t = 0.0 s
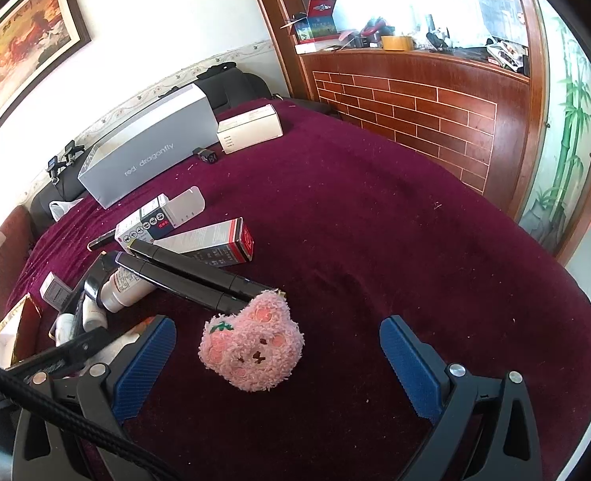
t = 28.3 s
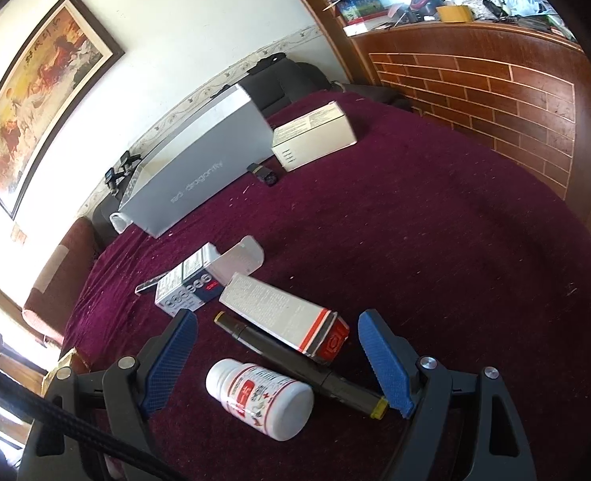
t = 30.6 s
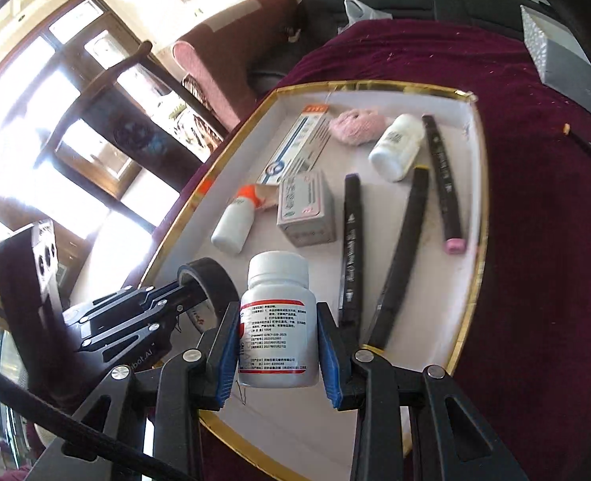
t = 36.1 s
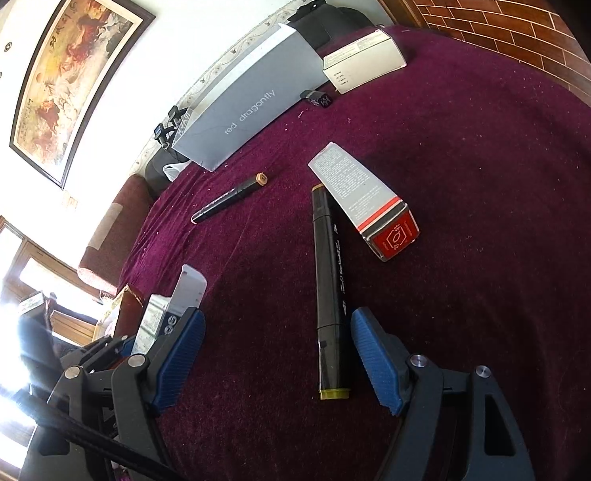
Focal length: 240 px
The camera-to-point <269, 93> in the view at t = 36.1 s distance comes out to 12.6 inches.
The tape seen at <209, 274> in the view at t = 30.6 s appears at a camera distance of 5.6 inches.
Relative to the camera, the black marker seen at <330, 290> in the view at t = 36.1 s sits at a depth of 5.0 inches.
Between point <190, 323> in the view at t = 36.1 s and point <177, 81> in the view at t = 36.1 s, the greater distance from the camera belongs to point <177, 81> in the view at t = 36.1 s.
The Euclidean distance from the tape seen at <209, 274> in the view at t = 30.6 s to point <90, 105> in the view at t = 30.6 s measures 22.8 inches.
